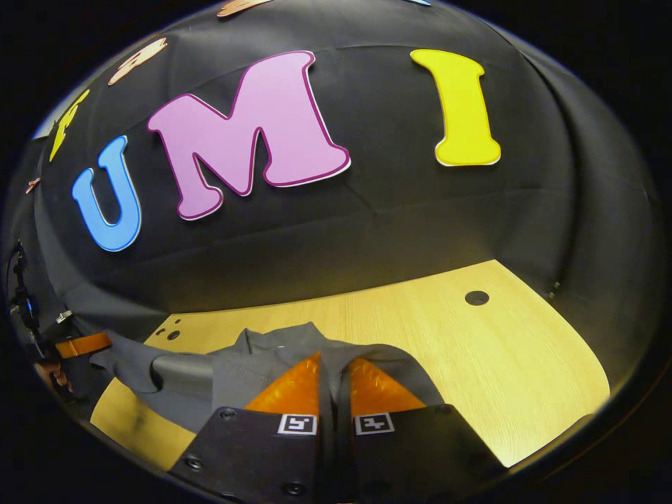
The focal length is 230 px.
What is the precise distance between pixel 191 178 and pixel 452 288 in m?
0.612

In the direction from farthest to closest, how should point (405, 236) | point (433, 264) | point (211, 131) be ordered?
point (433, 264), point (405, 236), point (211, 131)

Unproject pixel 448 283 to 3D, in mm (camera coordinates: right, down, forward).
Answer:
(268, 84, 484)

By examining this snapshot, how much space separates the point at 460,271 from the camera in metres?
0.510

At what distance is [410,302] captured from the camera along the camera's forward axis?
0.467m

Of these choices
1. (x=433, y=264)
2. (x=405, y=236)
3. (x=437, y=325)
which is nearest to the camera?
(x=437, y=325)

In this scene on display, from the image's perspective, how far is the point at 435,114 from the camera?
29.2 centimetres

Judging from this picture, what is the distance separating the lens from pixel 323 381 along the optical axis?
0.101 metres

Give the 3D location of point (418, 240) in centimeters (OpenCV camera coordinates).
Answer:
(17.7, -2.9, 45.9)

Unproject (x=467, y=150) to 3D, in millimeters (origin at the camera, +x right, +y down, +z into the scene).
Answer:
(248, -216, 328)

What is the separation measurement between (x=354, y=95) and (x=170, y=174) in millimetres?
380

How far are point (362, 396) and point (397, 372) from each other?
4.5cm

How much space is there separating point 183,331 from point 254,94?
72.3 centimetres

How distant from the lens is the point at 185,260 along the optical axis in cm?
46.5

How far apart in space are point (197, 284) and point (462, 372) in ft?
2.107

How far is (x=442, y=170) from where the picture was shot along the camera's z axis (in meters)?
0.359

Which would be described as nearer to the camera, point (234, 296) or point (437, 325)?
point (437, 325)

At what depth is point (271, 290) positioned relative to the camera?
21.26 inches

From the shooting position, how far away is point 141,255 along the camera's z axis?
17.46 inches

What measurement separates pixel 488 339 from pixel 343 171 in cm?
41.8

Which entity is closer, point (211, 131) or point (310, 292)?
point (211, 131)

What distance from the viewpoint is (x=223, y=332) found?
19.94 inches

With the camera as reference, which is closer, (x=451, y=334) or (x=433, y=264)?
(x=451, y=334)
